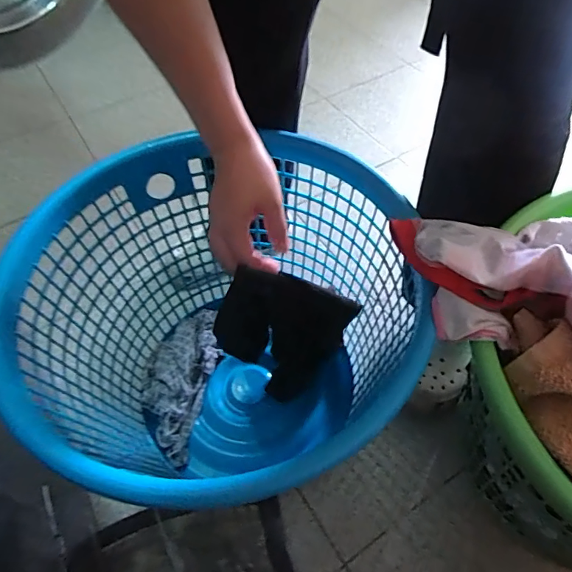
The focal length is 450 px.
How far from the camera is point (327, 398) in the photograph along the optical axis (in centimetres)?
70.8

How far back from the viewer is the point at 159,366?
0.71 m

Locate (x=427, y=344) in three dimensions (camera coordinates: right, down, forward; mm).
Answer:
(132, 55, 415)

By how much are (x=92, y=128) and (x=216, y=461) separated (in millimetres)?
966

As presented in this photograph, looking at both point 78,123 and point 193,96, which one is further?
point 78,123

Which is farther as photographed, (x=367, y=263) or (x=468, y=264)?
(x=367, y=263)

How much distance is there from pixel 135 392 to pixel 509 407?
0.52 meters

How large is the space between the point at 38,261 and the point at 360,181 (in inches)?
15.08

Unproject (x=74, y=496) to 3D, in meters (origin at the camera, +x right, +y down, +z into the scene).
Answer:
(-0.273, 0.273, 0.596)

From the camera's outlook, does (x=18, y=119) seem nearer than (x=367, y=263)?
No

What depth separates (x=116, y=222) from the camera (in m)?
0.62

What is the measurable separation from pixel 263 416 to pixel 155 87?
0.96m

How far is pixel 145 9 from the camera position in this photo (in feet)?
1.26

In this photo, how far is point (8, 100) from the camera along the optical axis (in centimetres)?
122.1

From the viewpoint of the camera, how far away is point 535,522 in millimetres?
452

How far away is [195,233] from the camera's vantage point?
0.70 meters

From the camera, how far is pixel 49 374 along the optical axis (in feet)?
1.62

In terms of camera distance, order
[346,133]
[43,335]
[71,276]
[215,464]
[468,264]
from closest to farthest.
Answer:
1. [468,264]
2. [43,335]
3. [71,276]
4. [215,464]
5. [346,133]

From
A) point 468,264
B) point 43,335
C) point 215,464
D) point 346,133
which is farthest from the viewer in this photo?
point 346,133

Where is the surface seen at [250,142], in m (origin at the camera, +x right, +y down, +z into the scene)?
(-0.034, -0.138, 0.439)

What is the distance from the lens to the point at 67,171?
1.18 m

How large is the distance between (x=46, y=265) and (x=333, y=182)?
0.36 m

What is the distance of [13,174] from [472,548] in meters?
1.22
